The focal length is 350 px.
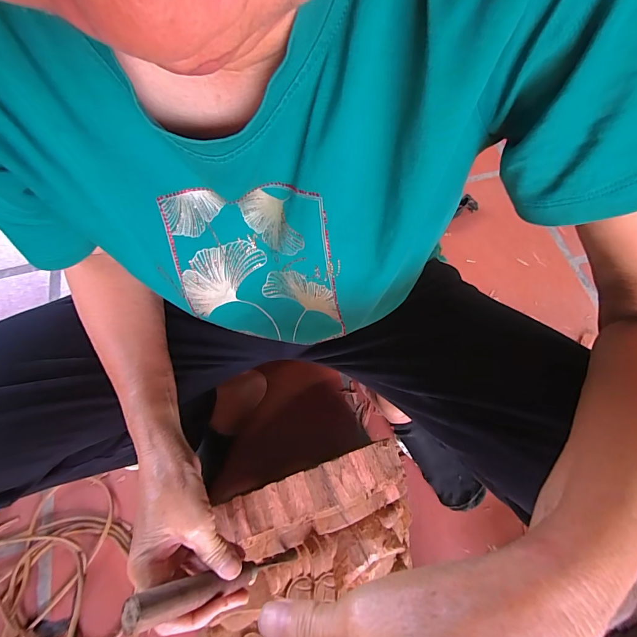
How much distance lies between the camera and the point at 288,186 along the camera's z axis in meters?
0.227

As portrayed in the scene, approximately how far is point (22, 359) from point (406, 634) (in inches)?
14.43

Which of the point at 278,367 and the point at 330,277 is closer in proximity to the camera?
the point at 330,277

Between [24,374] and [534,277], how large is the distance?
0.810 meters

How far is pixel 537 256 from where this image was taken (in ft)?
2.364

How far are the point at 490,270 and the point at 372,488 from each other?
21.24 inches

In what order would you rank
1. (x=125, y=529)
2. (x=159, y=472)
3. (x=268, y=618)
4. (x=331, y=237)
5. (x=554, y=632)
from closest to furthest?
(x=554, y=632)
(x=268, y=618)
(x=331, y=237)
(x=159, y=472)
(x=125, y=529)

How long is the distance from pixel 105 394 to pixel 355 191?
0.299 meters

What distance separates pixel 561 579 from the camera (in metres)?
0.125

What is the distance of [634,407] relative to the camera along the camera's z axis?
18.0cm

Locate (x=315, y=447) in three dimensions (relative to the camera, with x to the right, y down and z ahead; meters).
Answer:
(-0.004, 0.219, 0.598)

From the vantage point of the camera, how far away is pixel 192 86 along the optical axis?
7.20 inches

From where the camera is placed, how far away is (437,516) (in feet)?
1.797

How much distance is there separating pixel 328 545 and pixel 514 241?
26.87 inches

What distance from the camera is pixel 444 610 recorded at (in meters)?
0.127

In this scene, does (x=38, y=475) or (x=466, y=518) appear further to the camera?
(x=466, y=518)

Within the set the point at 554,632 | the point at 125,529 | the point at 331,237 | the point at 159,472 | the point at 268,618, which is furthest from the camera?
the point at 125,529

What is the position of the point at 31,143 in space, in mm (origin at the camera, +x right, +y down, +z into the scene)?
(-145, -88, 184)

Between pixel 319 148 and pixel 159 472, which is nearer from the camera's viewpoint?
pixel 319 148

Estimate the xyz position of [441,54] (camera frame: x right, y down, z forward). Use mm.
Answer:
(48, -102, 137)

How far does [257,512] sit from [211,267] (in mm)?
253

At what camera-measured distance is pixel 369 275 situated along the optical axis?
246 millimetres

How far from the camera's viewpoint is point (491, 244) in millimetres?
746
